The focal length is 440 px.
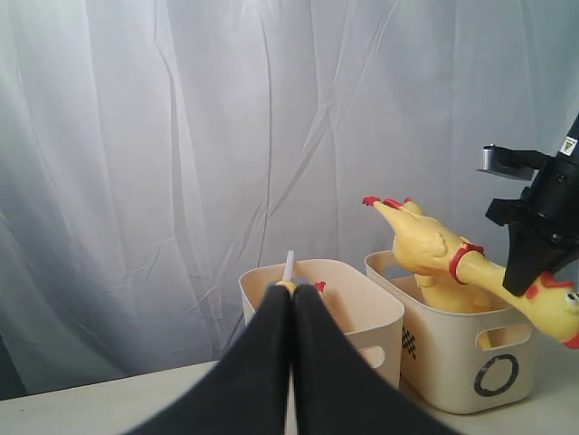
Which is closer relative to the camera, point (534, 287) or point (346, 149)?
point (534, 287)

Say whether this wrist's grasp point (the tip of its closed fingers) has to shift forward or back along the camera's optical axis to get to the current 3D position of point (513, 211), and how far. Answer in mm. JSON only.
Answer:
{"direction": "forward", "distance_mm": 310}

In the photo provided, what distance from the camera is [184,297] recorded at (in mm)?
841

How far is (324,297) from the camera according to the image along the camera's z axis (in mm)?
713

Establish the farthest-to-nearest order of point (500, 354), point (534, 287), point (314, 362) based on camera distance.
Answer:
1. point (500, 354)
2. point (534, 287)
3. point (314, 362)

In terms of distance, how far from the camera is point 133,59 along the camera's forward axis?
727 millimetres

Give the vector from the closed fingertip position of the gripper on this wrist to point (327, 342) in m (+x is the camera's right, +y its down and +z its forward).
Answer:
(0.006, -0.004, -0.033)

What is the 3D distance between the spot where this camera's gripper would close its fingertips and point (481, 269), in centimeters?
41.6

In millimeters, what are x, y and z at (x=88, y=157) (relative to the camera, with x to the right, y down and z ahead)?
(-335, -66, 752)

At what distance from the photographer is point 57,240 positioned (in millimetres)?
787

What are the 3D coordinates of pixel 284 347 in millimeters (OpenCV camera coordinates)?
(-1, 30, 88)

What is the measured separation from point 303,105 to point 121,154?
326 mm

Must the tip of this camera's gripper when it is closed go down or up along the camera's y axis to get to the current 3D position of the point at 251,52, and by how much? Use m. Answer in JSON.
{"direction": "up", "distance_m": 0.277}

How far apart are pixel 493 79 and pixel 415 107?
0.164 meters

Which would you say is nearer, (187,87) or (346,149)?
(187,87)

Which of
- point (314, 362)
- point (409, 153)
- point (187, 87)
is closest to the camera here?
point (314, 362)

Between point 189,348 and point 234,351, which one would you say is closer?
point 234,351

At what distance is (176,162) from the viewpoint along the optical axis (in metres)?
0.778

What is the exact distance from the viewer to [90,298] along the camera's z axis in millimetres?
830

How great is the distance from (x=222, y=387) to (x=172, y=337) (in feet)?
2.789

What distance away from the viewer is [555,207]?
0.408 metres

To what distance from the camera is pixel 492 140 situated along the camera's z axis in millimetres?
896

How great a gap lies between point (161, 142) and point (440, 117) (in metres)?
0.521

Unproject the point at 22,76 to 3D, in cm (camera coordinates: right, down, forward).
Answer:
(-41.7, -18.8, 70.6)

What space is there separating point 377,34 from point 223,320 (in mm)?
602

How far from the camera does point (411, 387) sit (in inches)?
24.41

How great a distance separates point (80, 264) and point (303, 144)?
1.488 feet
